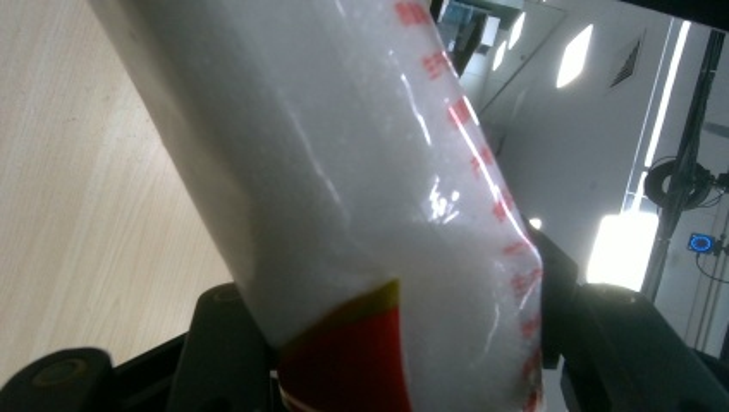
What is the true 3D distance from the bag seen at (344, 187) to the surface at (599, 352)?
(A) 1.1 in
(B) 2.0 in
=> B
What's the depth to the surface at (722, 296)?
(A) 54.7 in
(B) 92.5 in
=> B
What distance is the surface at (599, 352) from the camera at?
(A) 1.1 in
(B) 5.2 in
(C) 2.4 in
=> C
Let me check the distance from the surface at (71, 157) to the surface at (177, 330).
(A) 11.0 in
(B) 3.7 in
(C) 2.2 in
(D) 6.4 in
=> A
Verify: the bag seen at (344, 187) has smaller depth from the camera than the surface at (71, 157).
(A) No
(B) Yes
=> B
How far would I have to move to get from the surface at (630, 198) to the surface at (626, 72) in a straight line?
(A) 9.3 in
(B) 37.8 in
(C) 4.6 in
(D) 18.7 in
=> B
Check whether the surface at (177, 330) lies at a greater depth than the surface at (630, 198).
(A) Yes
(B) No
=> B
